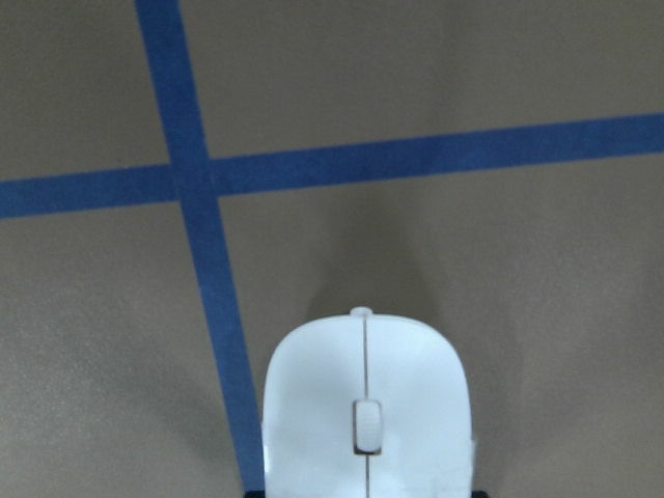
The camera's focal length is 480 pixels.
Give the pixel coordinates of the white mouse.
(362, 405)
